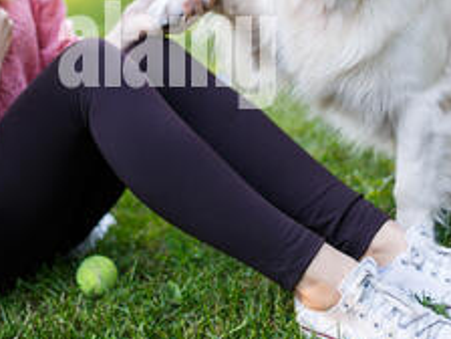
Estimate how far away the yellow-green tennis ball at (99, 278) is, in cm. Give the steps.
Edge pixels: (75, 276), (118, 276)
Real span ~ 12.0 cm
Apparent span = 118 - 75 = 43 px
Focal length ~ 750 px
Depth = focal length * real span / apparent span = 750 * 12.0 / 43 = 209.3 cm
